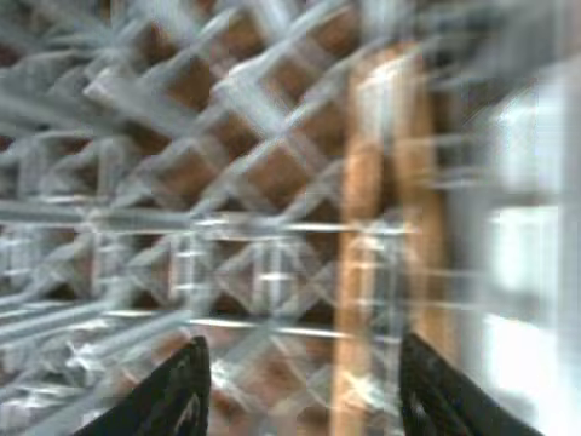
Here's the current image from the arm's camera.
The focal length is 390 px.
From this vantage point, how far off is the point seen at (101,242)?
Approximately 24.1 cm.

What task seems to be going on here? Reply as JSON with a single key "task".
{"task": "moving a gripper over or into a wire rack, possibly to load or unload it"}

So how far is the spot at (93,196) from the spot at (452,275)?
Approximately 21.3 cm.

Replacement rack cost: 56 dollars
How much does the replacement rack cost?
56 dollars

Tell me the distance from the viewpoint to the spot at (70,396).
Approximately 24.4 cm.

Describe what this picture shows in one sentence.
A blurry close-up of a grey wire or lattice rack with orange-brown strips running along it, a pale surface at the right, and two dark gripper tips at the bottom edge.

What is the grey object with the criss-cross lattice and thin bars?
It looks like a wire or lattice rack, perhaps a dish rack.

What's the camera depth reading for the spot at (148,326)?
Approximately 19.2 cm.

